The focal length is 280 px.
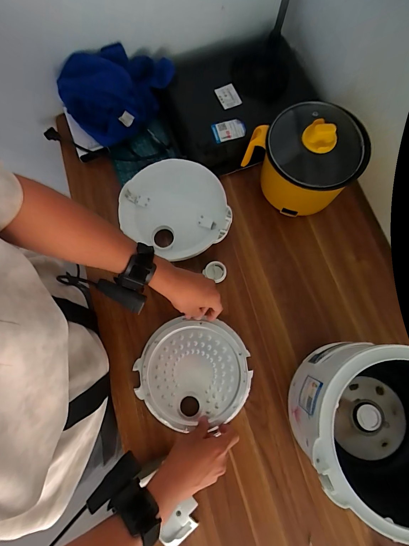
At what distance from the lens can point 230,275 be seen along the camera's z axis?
1.797ft

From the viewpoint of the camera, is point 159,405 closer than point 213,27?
Yes

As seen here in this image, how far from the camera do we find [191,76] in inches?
24.20

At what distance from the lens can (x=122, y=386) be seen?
0.509 m

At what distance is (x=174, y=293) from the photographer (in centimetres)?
40.0

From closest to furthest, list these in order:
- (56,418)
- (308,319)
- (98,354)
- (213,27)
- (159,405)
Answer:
(56,418), (98,354), (159,405), (308,319), (213,27)

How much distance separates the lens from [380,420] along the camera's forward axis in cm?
41.2

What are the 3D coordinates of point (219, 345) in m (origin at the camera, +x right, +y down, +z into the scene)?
(0.028, 0.133, 0.509)

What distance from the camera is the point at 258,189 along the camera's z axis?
1.933 ft

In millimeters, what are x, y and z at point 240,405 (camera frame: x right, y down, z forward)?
(63, 232, 486)

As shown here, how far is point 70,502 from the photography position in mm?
424

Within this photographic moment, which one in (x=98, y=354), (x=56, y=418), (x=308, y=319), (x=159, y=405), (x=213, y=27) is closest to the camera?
(x=56, y=418)

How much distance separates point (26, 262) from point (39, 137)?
521mm

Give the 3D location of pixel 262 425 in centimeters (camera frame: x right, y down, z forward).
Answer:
(10.1, 26.8, 48.7)

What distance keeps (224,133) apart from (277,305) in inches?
14.36

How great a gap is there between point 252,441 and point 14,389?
15.39 inches

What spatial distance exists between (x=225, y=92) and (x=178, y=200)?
0.266 metres

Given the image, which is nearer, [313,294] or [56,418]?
[56,418]

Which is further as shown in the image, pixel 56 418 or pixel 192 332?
pixel 192 332

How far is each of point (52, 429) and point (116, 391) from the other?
0.700ft

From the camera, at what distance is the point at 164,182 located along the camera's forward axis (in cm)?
55.0

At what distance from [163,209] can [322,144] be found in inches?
11.93

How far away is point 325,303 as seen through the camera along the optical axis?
21.61 inches
